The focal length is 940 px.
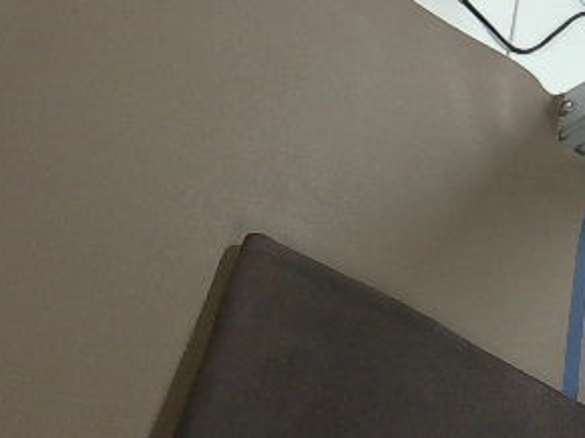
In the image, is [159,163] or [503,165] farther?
[503,165]

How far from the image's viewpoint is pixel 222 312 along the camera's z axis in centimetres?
36.1

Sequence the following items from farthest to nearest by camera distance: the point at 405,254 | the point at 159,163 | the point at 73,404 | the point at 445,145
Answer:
the point at 445,145, the point at 405,254, the point at 159,163, the point at 73,404

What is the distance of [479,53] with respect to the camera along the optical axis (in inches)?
19.21

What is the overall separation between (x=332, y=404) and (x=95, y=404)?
0.312 feet

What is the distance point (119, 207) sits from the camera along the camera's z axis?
0.35 meters

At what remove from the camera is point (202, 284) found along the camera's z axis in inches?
14.26

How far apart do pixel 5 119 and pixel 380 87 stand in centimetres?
17.9

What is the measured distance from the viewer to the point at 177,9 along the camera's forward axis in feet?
1.30

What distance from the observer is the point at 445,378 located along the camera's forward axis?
16.00 inches

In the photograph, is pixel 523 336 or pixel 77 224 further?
pixel 523 336

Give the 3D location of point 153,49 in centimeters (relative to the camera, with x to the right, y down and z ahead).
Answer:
(-5.6, -6.9, 38.4)

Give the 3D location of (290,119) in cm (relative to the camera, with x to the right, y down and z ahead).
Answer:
(-0.1, -4.4, 40.9)

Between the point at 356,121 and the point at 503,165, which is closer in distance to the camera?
the point at 356,121

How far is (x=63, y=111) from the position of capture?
355 millimetres

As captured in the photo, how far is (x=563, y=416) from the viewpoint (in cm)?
43.7

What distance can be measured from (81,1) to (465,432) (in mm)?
240

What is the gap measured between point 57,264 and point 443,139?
20.3cm

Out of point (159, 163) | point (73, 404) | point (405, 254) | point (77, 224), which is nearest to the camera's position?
point (73, 404)

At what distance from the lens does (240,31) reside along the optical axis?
41.0cm

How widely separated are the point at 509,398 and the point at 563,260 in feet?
0.29

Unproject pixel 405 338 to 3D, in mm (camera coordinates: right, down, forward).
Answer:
(49, 51, 403)

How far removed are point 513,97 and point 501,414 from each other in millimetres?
172
